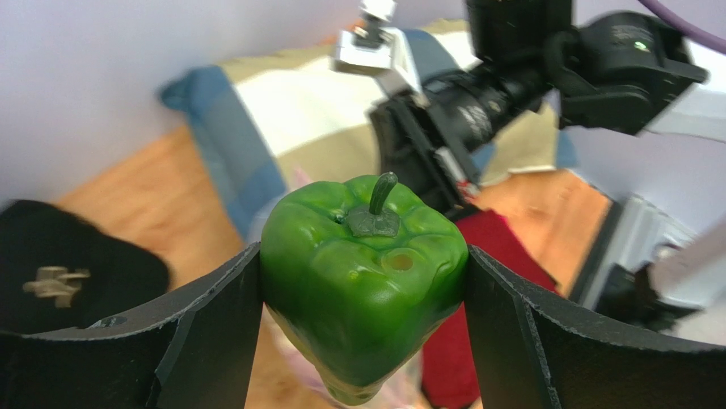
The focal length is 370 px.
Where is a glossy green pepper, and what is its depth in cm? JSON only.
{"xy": [362, 282], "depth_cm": 10.0}
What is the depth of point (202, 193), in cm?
58.6
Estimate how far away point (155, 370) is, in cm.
6.6
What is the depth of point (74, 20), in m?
0.405
